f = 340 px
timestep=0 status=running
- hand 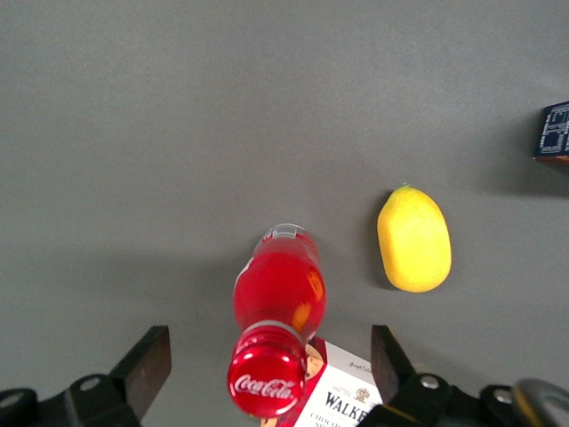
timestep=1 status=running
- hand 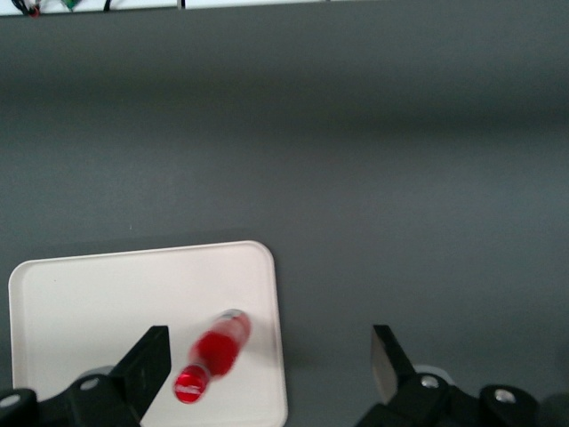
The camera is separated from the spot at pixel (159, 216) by 467 millimeters.
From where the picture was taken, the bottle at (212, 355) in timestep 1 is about 338 millimeters away.
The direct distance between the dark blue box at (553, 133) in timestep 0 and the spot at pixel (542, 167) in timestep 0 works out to 29 millimeters.
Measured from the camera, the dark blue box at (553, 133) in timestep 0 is 256 millimeters away.
